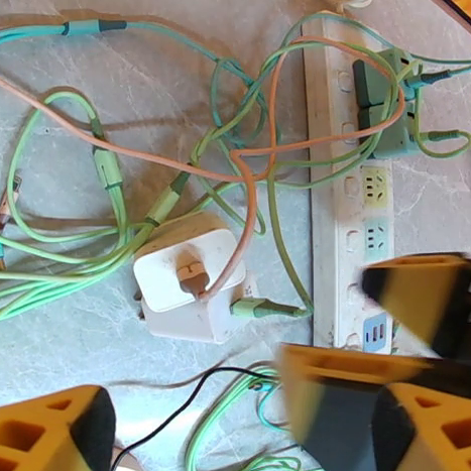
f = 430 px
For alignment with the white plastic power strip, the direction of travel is right.
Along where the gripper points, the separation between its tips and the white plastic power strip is 226mm.
